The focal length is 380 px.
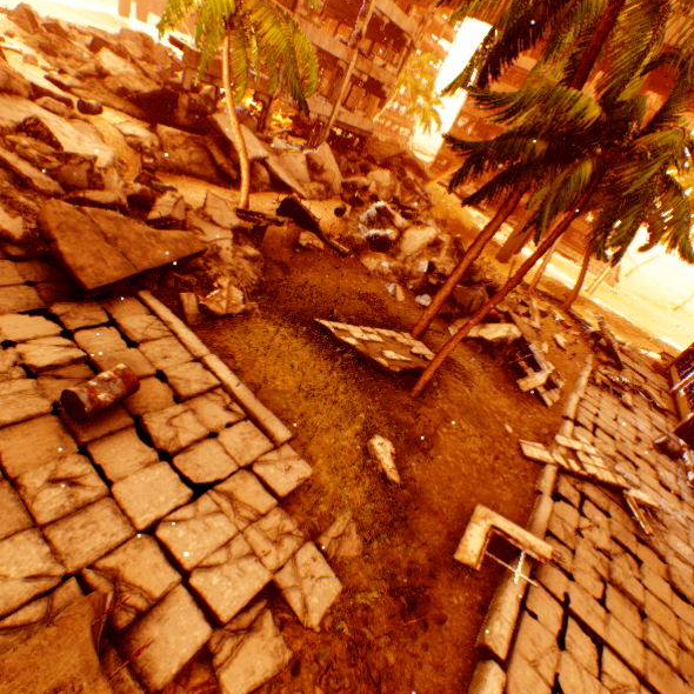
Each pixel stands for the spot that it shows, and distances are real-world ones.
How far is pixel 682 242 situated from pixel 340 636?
30.1 feet

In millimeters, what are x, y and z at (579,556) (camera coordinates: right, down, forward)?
(5672, 5106, 9066)

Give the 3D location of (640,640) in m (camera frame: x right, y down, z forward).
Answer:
(6.29, 6.27, 7.95)

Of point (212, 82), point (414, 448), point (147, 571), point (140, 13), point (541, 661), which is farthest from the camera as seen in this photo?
point (140, 13)

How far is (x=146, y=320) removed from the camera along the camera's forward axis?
26.8 ft

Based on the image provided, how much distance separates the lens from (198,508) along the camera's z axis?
572 centimetres

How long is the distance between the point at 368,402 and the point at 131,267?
6469 mm

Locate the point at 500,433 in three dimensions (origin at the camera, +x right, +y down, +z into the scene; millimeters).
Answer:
(4908, 2745, 11880)

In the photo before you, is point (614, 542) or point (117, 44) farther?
point (117, 44)

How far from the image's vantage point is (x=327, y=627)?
216 inches

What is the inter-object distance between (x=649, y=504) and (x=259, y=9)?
19.2 m

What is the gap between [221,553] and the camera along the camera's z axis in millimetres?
5375

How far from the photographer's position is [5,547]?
4.53 meters

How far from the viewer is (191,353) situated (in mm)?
7990

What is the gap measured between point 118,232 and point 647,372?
29104 millimetres

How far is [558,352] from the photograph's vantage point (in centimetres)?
1908

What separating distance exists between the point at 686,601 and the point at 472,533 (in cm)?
640

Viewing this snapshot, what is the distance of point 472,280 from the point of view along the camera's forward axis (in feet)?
56.6

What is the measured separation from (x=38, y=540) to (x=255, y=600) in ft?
9.16

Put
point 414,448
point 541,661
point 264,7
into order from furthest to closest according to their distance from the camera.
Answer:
point 264,7 → point 414,448 → point 541,661

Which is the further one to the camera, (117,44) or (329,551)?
(117,44)

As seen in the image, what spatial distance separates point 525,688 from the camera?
6.30 m
